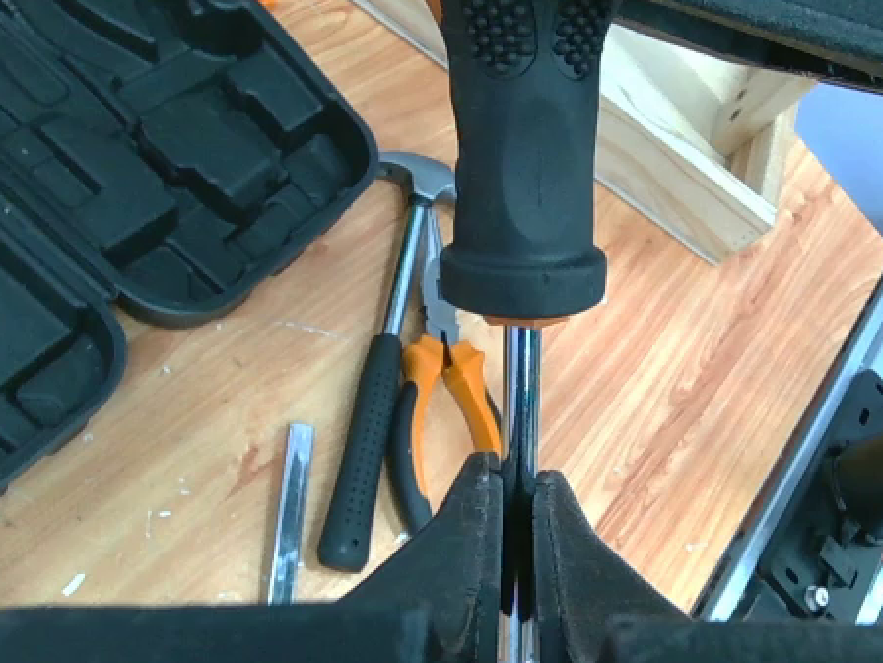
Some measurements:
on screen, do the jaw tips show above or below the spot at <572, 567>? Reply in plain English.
The jaw tips appear above the spot at <572, 567> in the photo.

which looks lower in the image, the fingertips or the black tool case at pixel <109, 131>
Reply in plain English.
In the image, the fingertips appear lower than the black tool case at pixel <109, 131>.

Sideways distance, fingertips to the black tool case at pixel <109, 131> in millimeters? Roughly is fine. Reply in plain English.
Lining my fingers up with the black tool case at pixel <109, 131> takes a sideways move of 179 mm to the left.

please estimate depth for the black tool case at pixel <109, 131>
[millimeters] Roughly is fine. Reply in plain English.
The distance from the camera to the black tool case at pixel <109, 131> is 323 mm.

